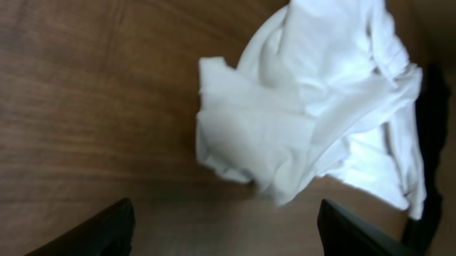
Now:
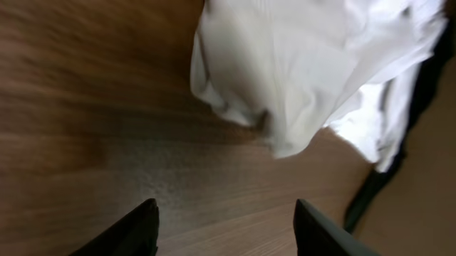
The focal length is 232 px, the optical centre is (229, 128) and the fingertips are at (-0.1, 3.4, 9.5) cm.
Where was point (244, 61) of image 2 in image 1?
[228, 136]
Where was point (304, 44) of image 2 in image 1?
[268, 118]
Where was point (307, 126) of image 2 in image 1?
[290, 176]
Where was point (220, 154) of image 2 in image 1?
[229, 209]
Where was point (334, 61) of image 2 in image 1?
[297, 124]
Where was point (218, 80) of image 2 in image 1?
[214, 151]
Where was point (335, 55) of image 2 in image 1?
[294, 121]
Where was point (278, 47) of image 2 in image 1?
[249, 124]
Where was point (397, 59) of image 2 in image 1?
[374, 109]
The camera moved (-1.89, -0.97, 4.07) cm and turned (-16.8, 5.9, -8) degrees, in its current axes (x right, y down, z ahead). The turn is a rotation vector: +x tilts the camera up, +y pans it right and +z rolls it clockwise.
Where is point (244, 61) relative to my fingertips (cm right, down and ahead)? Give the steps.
In image 1: (228, 136)
Lens distortion: small
Without the rotation = (228, 136) rotated by (16.8, -5.9, 8) degrees = (207, 65)
Disparity in x = 207 − 244 = -37 px
Pixels from centre = 207 − 229 = -22 px
Depth = (focal length × move right − pixels from centre × move ahead) ÷ disparity = (232 × (-1.89) − (-22) × 4.07) ÷ (-37) = (-438.48 − (-89.54)) ÷ (-37) = -348.94 ÷ (-37) = 9.4 cm
Right of the camera = (x − centre x) × depth ÷ focal length = (244 − 229) × 9.4 ÷ 232 = 0.6 cm
Down from the camera = (y − centre y) × depth ÷ focal length = (61 − 128) × 9.4 ÷ 232 = -2.7 cm
Offset = (right, down, depth) − fingertips = (0.6, -2.7, 9.4) − (-0.1, 3.4, 9.5) = (0.7, -6.1, -0.1) cm
Would the fingertips close on that exact spot? no
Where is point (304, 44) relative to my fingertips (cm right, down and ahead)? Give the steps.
In image 1: (268, 118)
Lens distortion: small
Without the rotation = (268, 118) rotated by (16.8, -5.9, 8) degrees = (251, 52)
Disparity in x = 251 − 304 = -53 px
Pixels from centre = 251 − 229 = 22 px
Depth = (focal length × move right − pixels from centre × move ahead) ÷ disparity = (232 × (-1.89) − 22 × 4.07) ÷ (-53) = (-438.48 − 89.54) ÷ (-53) = -528.02 ÷ (-53) = 10.0 cm
Right of the camera = (x − centre x) × depth ÷ focal length = (304 − 229) × 10.0 ÷ 232 = 3.2 cm
Down from the camera = (y − centre y) × depth ÷ focal length = (44 − 128) × 10.0 ÷ 232 = -3.6 cm
Offset = (right, down, depth) − fingertips = (3.2, -3.6, 10.0) − (-0.1, 3.4, 9.5) = (3.3, -7.0, 0.5) cm
Would the fingertips close on that exact spot? no
